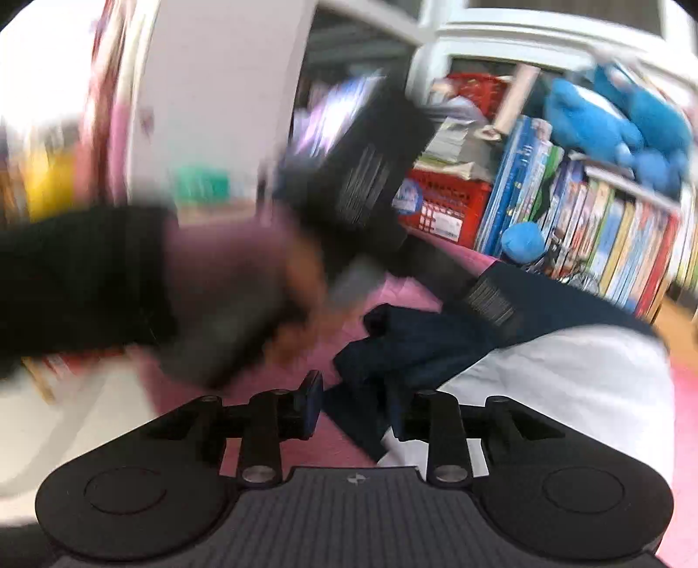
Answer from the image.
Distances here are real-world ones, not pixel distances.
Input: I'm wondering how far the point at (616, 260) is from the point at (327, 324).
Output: 21.6 inches
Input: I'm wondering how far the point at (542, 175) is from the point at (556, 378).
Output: 17.7 inches
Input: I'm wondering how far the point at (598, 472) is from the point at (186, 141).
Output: 27.4 inches
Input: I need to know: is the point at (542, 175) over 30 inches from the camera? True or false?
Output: false
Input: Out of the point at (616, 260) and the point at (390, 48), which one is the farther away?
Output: the point at (390, 48)
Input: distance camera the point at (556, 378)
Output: 7.1 inches
